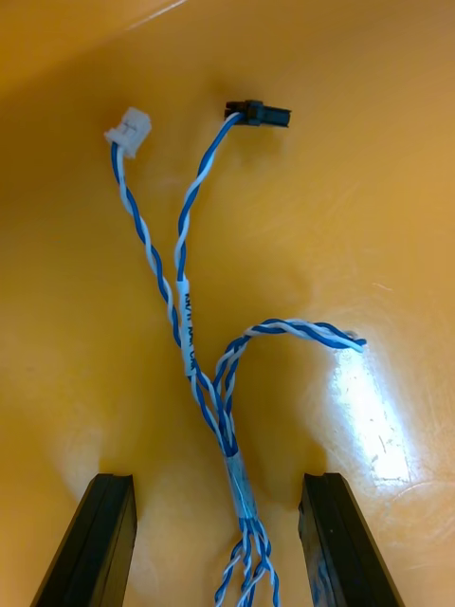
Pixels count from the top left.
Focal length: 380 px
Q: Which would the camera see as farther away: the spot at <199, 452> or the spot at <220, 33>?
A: spot at <199, 452>
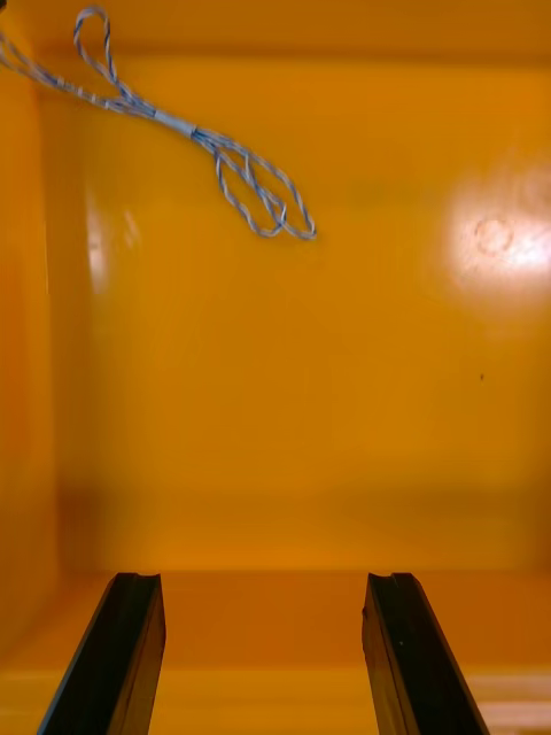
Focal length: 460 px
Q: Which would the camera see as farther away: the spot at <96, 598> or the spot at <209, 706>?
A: spot at <96, 598>
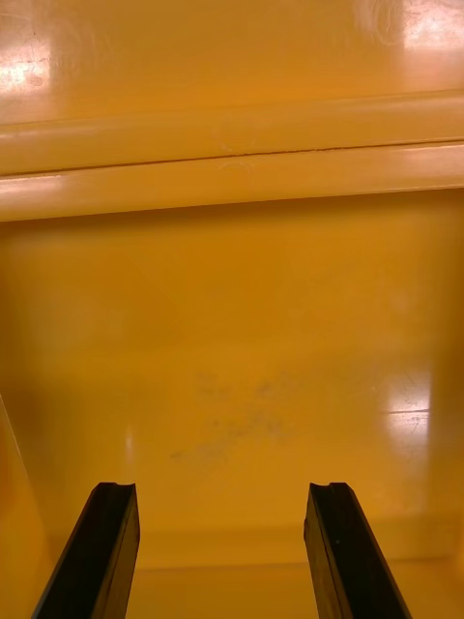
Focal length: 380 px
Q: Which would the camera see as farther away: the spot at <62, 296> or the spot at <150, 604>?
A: spot at <150, 604>
